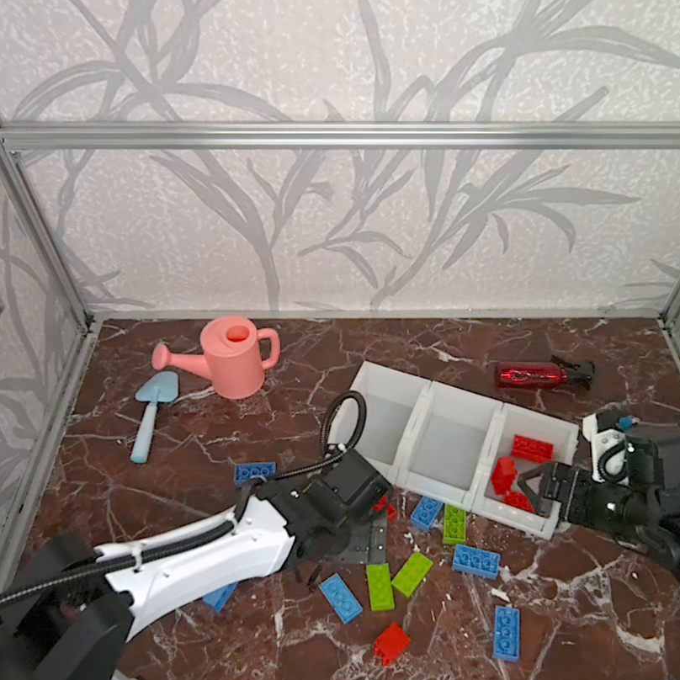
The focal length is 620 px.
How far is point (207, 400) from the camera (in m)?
1.106
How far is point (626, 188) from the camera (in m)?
1.062
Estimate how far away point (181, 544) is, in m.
0.511
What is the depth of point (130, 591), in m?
0.456
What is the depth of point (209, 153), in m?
1.006
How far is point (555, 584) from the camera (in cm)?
89.2
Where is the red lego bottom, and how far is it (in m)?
(393, 640), 0.814 m
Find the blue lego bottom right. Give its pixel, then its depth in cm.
(507, 623), 83.6 cm
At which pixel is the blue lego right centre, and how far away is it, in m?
(465, 559), 0.898 m
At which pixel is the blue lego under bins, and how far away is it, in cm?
(424, 513), 94.2 cm
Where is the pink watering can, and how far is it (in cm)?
(236, 355), 102.6 cm
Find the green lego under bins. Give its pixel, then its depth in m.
(454, 516), 0.939 m
